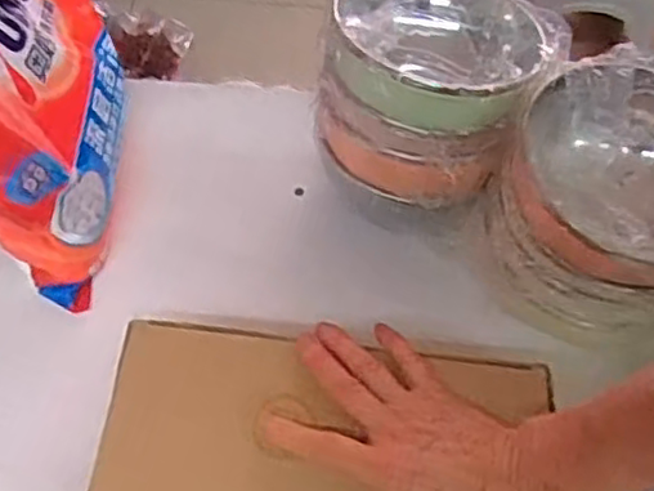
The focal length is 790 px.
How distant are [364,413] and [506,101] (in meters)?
0.235

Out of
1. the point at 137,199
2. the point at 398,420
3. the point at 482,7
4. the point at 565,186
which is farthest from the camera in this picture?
the point at 137,199

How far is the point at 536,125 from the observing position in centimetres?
56.4

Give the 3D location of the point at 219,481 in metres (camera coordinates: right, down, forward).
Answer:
(-0.063, 0.136, 0.480)

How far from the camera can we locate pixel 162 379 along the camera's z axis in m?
0.507

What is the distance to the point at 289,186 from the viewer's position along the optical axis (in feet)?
2.410

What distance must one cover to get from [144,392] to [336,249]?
0.255 metres

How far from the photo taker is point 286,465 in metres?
0.486

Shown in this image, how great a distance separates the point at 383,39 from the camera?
548 mm

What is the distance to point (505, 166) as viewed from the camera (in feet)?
1.881

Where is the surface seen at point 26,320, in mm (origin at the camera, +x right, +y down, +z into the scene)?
(-247, 60, 661)

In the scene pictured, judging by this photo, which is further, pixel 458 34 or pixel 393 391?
pixel 458 34

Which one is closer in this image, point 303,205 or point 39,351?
point 39,351

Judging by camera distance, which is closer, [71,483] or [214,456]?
[214,456]

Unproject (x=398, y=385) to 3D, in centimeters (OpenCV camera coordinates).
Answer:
(4.4, 8.5, 49.8)

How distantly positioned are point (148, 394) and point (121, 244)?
0.207 m

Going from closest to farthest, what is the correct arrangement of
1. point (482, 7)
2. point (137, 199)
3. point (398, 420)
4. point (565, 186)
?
point (398, 420) < point (565, 186) < point (482, 7) < point (137, 199)

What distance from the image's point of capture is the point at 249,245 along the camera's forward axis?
27.39 inches

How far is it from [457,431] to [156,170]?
375 millimetres

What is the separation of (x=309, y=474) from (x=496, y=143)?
26.3cm

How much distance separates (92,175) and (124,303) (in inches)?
4.31

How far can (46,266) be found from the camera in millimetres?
633

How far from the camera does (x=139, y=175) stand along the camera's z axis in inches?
27.56
